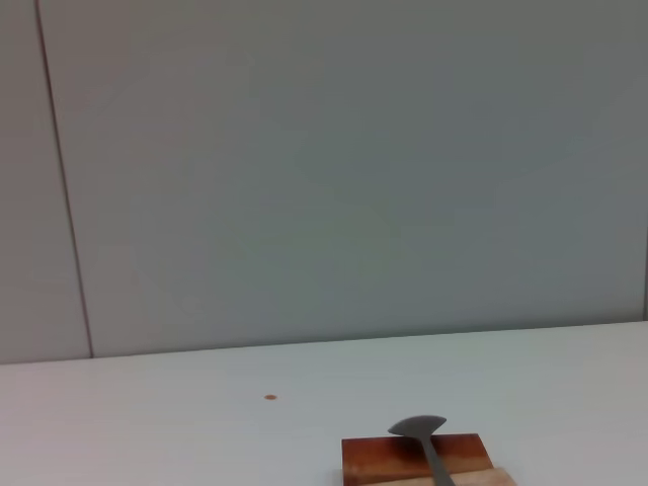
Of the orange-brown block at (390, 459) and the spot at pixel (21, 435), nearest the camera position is the orange-brown block at (390, 459).
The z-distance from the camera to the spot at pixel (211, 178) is 16.4 in.
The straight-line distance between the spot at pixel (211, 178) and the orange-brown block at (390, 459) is 9.2 in.
